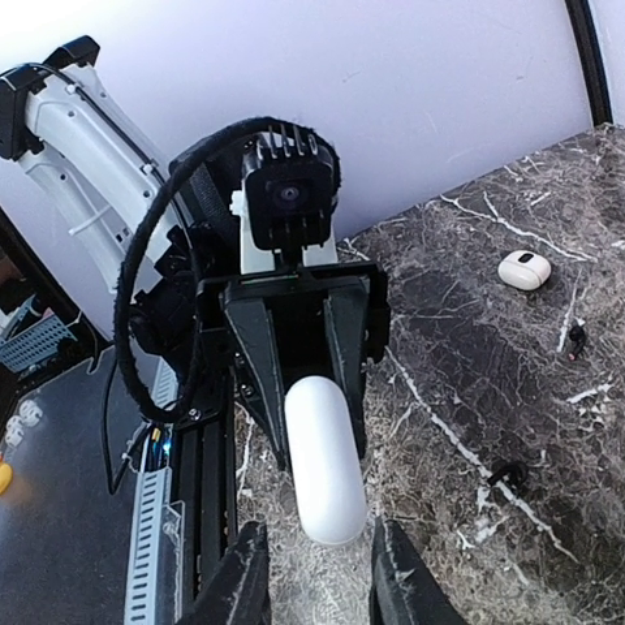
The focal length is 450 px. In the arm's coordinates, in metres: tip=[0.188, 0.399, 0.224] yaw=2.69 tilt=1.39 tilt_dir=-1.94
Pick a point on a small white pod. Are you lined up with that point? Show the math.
Small white pod: at (328, 485)
Spot straight below the gripper: below the picture
Error right in the picture ≈ -0.010 m
Error up in the picture ≈ 0.034 m
Picture right, in the arm's axes = (cos(yaw), sin(yaw)) = (cos(2.69), sin(2.69)) = (-0.900, 0.436)
Picture up, in the arm's axes = (-sin(yaw), cos(yaw)) = (-0.436, -0.900)
Move = error right × picture right + error up × picture up = -0.010 × (-0.900, 0.436) + 0.034 × (-0.436, -0.900) = (-0.006, -0.035) m
New position = tip + move = (0.188, 0.399) + (-0.006, -0.035) = (0.182, 0.364) m
Length of the move = √((-0.006)² + (-0.035)²) = 0.036 m
Lined up (within 0.02 m)? 0.036 ≥ 0.02, so no
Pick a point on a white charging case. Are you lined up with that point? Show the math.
White charging case: at (522, 270)
Spot straight below the gripper: below the picture
Error right in the picture ≈ 0.139 m
Error up in the picture ≈ 0.313 m
Picture right, in the arm's axes = (cos(yaw), sin(yaw)) = (cos(2.69), sin(2.69)) = (-0.900, 0.436)
Picture up, in the arm's axes = (-sin(yaw), cos(yaw)) = (-0.436, -0.900)
Move = error right × picture right + error up × picture up = 0.139 × (-0.900, 0.436) + 0.313 × (-0.436, -0.900) = (-0.262, -0.221) m
New position = tip + move = (0.188, 0.399) + (-0.262, -0.221) = (-0.074, 0.178) m
Length of the move = √((-0.262)² + (-0.221)²) = 0.343 m
Lined up (within 0.02 m)? 0.343 ≥ 0.02, so no
